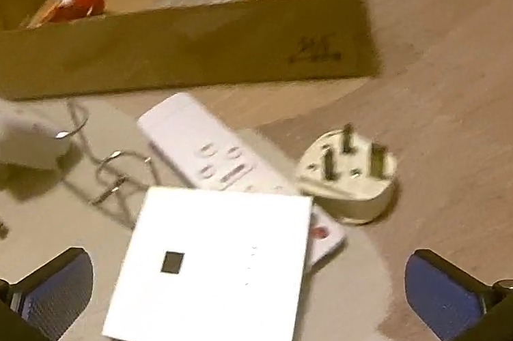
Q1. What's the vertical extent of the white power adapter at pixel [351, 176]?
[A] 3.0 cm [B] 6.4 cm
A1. A

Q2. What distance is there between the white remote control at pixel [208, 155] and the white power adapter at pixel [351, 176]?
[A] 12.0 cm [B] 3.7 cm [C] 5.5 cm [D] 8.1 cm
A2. D

